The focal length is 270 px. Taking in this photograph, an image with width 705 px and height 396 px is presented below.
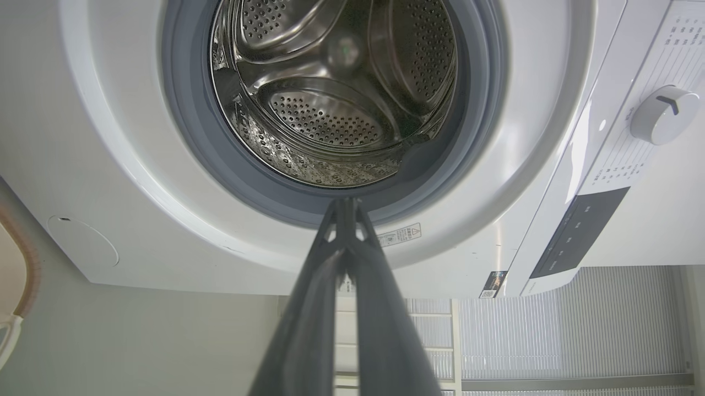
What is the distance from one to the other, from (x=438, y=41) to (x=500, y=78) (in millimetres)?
363

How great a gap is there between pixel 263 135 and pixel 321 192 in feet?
1.048

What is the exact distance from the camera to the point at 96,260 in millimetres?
424

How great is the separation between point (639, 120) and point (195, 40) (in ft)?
1.472

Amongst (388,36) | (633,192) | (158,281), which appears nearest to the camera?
(633,192)

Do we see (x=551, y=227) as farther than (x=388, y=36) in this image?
No

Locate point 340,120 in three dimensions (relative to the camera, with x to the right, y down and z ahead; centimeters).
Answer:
(-2.4, -17.7, 68.6)

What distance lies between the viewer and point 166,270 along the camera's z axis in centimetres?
42.3

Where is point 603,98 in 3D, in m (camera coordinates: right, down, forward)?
(0.246, -0.089, 0.252)

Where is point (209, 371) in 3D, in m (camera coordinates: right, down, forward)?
(-0.469, 0.605, 0.883)

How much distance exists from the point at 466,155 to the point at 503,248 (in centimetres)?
15.3

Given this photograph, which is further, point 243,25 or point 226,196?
point 243,25

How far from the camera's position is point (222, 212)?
0.371 metres

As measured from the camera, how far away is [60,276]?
0.443 m

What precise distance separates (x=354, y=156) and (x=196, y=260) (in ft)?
1.488

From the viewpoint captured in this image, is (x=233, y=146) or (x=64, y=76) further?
(x=233, y=146)

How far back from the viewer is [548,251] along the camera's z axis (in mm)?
370

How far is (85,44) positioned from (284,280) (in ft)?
1.192

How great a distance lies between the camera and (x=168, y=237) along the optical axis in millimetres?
378

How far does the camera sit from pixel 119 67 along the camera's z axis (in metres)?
0.268

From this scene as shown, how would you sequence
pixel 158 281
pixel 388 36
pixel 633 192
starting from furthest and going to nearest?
pixel 388 36, pixel 158 281, pixel 633 192

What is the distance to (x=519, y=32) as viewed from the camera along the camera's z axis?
0.236m

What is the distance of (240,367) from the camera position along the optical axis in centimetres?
110.3
